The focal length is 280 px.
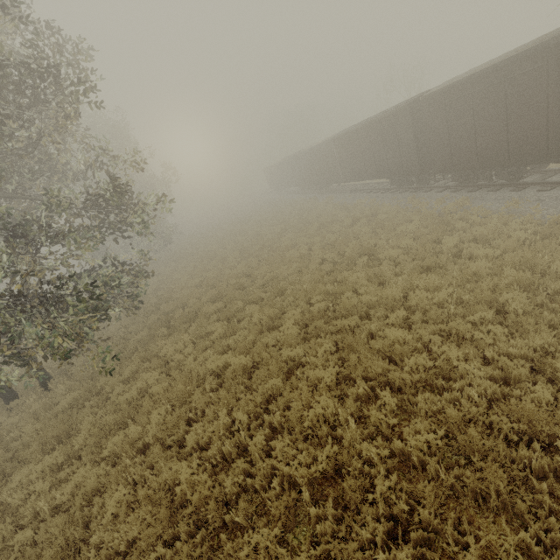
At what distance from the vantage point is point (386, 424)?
513 cm

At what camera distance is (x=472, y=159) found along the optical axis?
12328 millimetres

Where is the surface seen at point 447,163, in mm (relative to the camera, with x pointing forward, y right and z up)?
(13570, 8121, 5661)

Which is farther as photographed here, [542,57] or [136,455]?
[542,57]

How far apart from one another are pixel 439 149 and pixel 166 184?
28.4m

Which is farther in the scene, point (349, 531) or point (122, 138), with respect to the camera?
point (122, 138)

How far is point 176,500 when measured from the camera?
16.4ft

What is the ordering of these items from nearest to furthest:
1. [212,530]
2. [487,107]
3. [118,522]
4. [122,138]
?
[212,530] → [118,522] → [487,107] → [122,138]

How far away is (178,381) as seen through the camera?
8.36 m

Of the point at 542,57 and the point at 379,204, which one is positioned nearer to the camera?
the point at 542,57

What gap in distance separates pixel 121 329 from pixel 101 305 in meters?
5.45

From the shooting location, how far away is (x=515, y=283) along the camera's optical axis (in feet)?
21.5

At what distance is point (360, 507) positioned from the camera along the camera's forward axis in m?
4.13

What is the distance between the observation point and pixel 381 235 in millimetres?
13234

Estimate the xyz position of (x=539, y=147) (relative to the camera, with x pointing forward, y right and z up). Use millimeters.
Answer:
(9812, 9092, 4646)

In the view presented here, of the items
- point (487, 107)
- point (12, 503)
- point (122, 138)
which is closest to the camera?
point (12, 503)

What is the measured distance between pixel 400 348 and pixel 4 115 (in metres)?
12.1

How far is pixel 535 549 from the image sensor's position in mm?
3184

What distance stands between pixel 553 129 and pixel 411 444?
11365mm

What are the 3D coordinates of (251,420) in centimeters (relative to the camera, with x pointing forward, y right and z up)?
(629, -64, -316)

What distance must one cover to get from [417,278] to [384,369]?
12.3ft

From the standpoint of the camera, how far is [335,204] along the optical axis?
23.1 m
